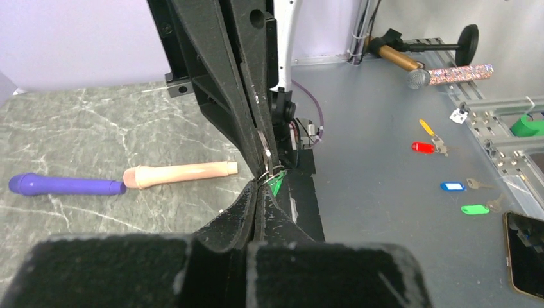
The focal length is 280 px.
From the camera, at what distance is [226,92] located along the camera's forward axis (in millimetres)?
139

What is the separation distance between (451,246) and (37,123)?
99.8cm

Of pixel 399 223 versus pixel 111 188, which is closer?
pixel 399 223

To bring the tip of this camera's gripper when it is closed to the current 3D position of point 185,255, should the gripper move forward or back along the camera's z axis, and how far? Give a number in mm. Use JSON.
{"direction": "back", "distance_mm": 115}

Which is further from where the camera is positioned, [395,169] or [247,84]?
[395,169]

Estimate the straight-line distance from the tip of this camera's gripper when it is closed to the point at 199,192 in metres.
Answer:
0.46

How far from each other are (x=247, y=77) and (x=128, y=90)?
762 millimetres

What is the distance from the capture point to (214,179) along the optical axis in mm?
596

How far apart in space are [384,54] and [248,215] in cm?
81.3

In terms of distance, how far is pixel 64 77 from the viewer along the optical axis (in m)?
0.81

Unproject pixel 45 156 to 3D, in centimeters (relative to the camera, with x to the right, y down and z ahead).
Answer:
(-54.0, 0.3, 65.4)

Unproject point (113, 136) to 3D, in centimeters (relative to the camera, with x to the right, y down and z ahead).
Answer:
(-39.0, -4.6, 68.1)

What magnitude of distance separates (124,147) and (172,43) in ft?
1.87

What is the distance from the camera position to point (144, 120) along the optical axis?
70.7cm

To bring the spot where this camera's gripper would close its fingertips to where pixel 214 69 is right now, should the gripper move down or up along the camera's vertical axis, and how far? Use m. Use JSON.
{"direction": "up", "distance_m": 0.060}

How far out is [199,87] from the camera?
0.18 metres

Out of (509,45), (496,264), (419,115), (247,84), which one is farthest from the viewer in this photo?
(509,45)

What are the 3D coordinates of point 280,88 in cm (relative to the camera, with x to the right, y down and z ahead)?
(1.7, -12.3, 50.4)

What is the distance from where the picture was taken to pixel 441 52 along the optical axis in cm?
81.2

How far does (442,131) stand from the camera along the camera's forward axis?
0.64m

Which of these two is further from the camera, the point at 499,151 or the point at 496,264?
the point at 499,151

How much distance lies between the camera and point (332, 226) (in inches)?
20.46

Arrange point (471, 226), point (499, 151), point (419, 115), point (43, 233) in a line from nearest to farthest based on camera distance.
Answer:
point (471, 226) → point (43, 233) → point (499, 151) → point (419, 115)

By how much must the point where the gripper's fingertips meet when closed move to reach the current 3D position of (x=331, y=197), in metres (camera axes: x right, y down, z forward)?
(0.128, 0.067, 0.406)

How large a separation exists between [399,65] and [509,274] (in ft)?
1.77

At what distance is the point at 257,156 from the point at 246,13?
0.07m

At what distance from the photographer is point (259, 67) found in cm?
14.1
